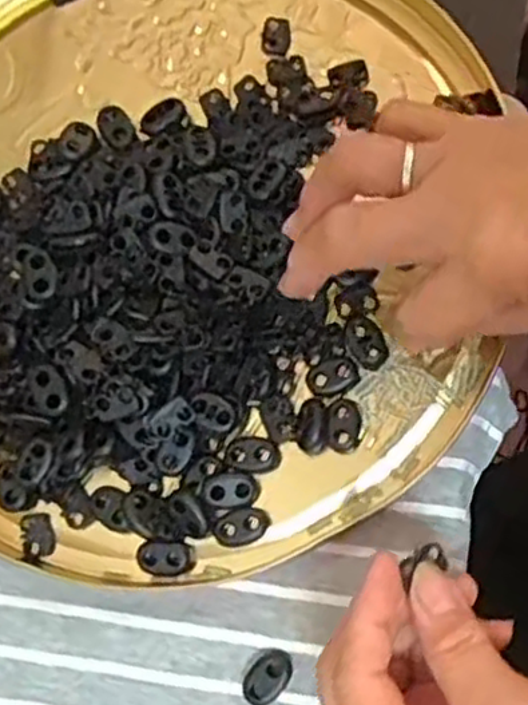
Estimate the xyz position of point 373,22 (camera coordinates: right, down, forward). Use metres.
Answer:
(0.051, -0.149, 0.396)

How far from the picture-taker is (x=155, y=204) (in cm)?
37.1

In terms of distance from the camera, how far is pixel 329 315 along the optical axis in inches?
14.34

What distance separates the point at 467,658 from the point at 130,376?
0.17m

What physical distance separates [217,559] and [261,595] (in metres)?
0.02

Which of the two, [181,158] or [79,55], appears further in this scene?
[79,55]

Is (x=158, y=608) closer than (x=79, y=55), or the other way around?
(x=158, y=608)

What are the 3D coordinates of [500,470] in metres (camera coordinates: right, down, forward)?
(0.133, 0.066, 0.466)

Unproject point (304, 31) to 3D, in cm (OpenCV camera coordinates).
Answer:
(2.0, -14.5, 40.2)

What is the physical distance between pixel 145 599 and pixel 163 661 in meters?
0.03

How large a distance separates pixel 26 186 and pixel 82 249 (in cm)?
6.0

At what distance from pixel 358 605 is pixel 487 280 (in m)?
0.11

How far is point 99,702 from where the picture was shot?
1.121ft

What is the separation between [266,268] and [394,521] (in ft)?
0.38

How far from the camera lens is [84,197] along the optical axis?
0.37 metres

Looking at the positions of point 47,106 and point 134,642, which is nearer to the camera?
point 134,642

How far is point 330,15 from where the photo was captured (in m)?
0.40

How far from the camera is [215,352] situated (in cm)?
35.1

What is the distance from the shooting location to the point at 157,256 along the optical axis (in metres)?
0.36

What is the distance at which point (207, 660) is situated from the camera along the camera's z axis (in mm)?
337

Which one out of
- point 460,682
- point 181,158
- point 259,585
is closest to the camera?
point 460,682

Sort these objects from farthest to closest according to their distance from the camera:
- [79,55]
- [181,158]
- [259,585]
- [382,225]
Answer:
1. [79,55]
2. [181,158]
3. [259,585]
4. [382,225]

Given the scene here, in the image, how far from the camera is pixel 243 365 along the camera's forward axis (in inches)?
14.08
